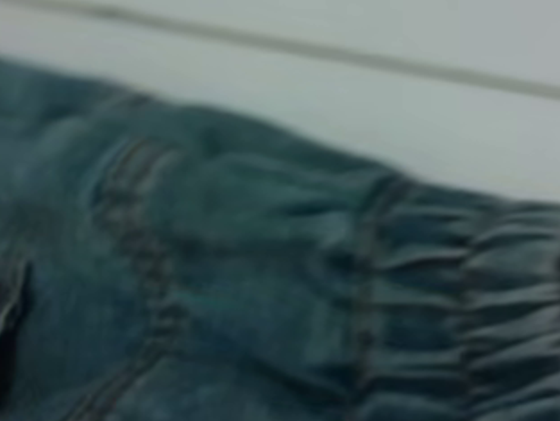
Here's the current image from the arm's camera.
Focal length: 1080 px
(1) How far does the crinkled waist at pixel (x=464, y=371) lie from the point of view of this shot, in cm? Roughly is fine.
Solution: Roughly 21 cm.
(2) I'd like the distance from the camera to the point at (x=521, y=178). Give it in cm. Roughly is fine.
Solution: Roughly 30 cm.
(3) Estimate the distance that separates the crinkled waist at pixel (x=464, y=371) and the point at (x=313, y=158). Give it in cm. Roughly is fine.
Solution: Roughly 6 cm.
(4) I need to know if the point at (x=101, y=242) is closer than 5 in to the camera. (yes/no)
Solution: No.
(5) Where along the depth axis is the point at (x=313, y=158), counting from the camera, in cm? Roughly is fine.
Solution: Roughly 25 cm.
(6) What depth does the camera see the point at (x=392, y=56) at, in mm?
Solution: Roughly 328 mm.
